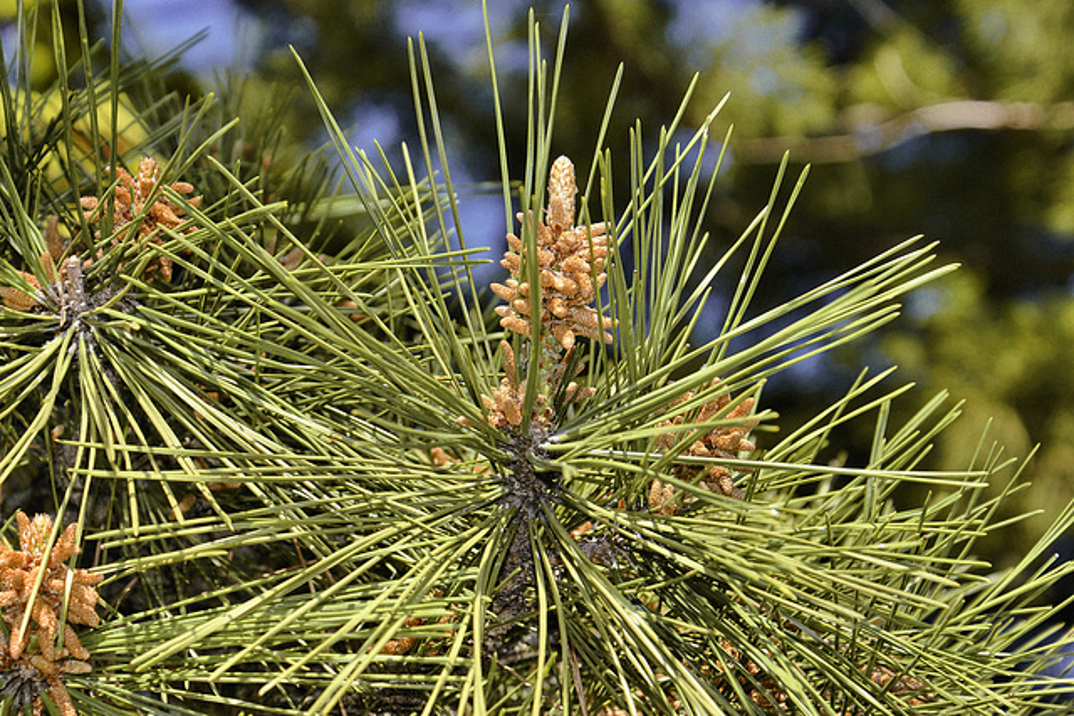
1. From this vantage point, how far off is the brown pollen cone seen at (559,270)? I need it in cm. Reply in plain English.
The brown pollen cone seen at (559,270) sits 37 centimetres from the camera.
2. Does the spot at (613,545) lie beyond 20 centimetres of the camera? True or false?
true
3. distance camera the spot at (524,490)
I need it in cm. Reply in plain English.
Relative to the camera, the spot at (524,490) sits at a depth of 36 centimetres.
